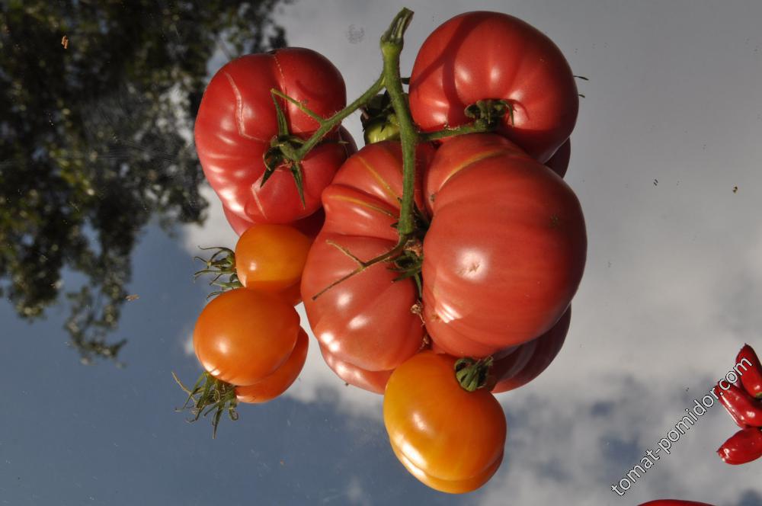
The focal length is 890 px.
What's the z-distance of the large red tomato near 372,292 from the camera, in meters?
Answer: 0.408 meters
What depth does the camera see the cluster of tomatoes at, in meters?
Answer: 0.411 meters
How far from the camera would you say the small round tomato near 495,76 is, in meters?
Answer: 0.399 meters
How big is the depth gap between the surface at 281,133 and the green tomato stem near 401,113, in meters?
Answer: 0.060 meters
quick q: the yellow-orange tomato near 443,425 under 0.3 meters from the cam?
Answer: Nope
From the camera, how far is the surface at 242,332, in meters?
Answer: 0.445 meters
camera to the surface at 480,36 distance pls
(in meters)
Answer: 0.404 meters
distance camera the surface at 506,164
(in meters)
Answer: 0.368 meters
